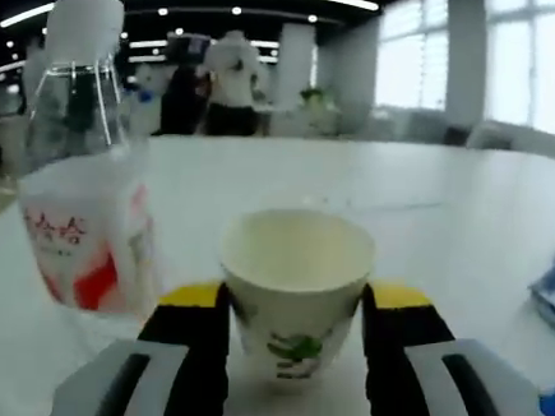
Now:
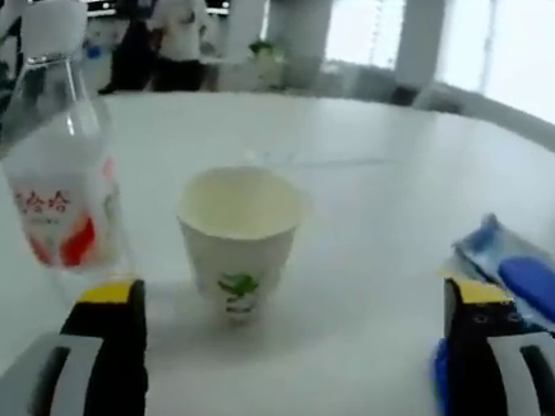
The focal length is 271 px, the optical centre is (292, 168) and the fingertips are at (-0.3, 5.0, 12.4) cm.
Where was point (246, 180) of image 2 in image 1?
[303, 221]
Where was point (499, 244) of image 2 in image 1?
out of view
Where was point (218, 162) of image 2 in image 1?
[271, 205]
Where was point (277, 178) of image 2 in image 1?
[338, 218]
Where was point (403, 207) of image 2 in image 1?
[469, 250]
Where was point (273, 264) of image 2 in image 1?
[339, 321]
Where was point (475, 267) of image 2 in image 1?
[550, 307]
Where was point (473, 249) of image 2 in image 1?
[547, 288]
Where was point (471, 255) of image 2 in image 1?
[546, 296]
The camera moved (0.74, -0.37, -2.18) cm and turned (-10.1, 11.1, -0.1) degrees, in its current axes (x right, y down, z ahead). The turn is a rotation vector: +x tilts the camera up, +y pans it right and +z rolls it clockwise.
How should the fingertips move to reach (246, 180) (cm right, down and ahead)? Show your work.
In image 1: (303, 221)
Lens distortion: small
With the camera's turn undone = (303, 221) rotated by (10.1, -11.1, 0.1) degrees = (250, 173)
Disparity in y = 173 - 180 = -7 px, too small to triangulate
Depth: about 16.4 cm
Right of the camera = (x - centre x) * depth / focal length = (246 - 292) * 16.4 / 271 = -2.8 cm
Down from the camera = (y - centre y) * depth / focal length = (180 - 168) * 16.4 / 271 = 0.7 cm
Offset = (right, down, depth) - fingertips = (-2.8, 0.7, 16.4) - (-0.3, 5.0, 12.4) = (-2.5, -4.3, 4.0) cm
Between the fingers? no
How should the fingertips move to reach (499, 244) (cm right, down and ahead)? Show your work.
In image 1: out of view, so can't triangulate
Depth: about 22.7 cm
Right of the camera: about 22.9 cm
Down from the camera: about 8.4 cm
Offset = (right, down, depth) - fingertips = (22.9, 8.4, 22.7) - (-0.3, 5.0, 12.4) = (23.2, 3.4, 10.3) cm
Between the fingers? no
